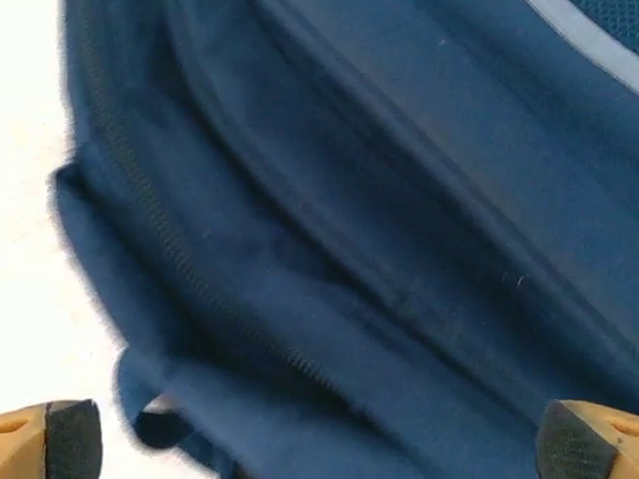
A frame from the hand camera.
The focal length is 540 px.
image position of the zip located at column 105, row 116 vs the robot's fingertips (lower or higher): higher
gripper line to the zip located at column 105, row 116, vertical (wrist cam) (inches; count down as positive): -1.6
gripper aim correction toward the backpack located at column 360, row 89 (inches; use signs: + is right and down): +0.3, -1.9
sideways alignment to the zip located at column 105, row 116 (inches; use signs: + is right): -2.2
